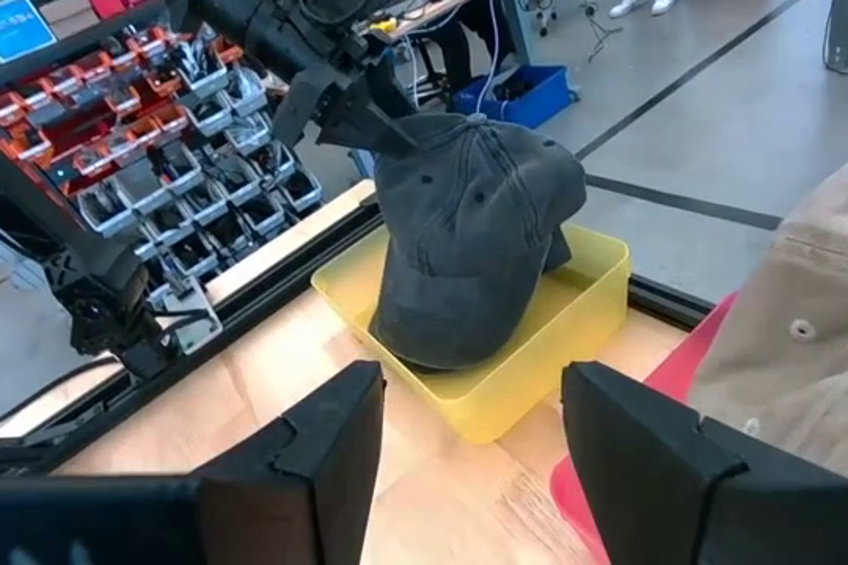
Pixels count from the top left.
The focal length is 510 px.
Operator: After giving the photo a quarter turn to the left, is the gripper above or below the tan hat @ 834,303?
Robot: Below.
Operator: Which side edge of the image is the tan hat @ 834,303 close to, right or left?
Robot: Right.
